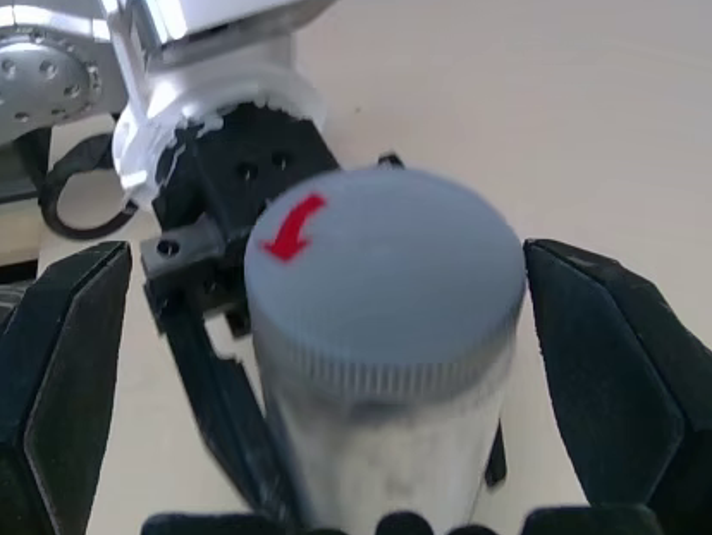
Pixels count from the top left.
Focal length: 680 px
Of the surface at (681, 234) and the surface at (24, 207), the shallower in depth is the surface at (681, 234).
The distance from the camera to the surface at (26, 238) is 109.2 cm.
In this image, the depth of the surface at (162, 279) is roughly 18.8 cm.
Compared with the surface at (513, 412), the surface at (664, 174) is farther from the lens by 14.5 cm.
